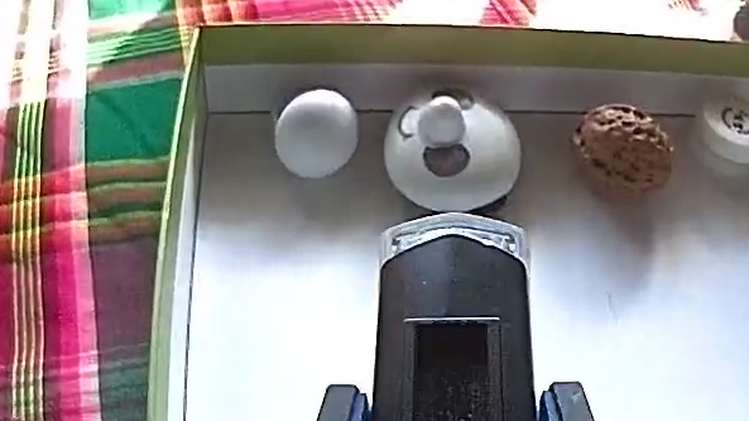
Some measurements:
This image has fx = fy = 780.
**Would the white ball @ 315,128 make it through a 1cm-wide passage?**
Nope

**From this photo, how wide is the walnut (centimetres)?**
That'd be about 3.0cm.

**Can you estimate how far the white ball @ 315,128 is from the small white cap @ 737,133 (centimetres)?**
About 13.6cm.

